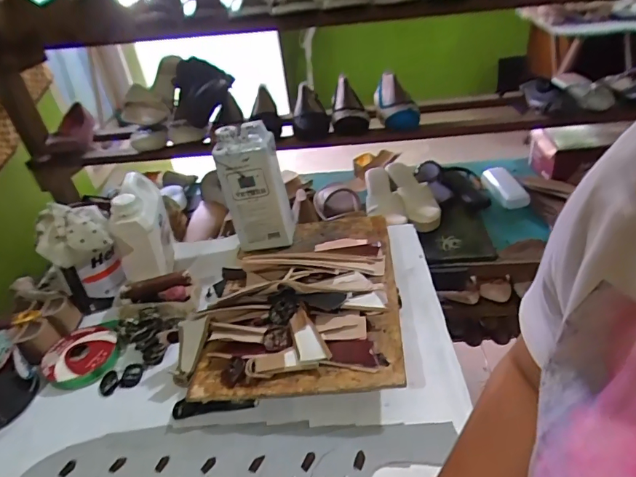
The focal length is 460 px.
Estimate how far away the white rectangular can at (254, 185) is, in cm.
73.4
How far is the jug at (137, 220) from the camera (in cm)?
76.8
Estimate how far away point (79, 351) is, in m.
0.646
